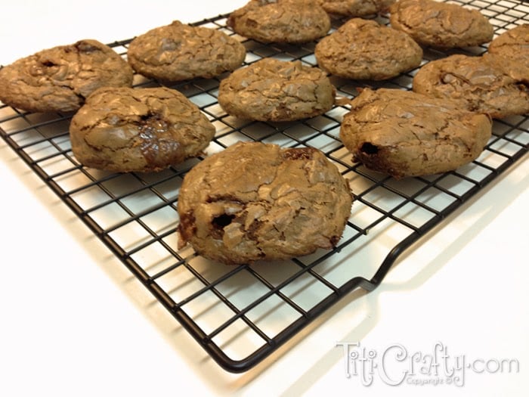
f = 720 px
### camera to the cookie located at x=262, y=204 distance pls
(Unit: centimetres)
29.7

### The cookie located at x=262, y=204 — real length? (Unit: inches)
2.8

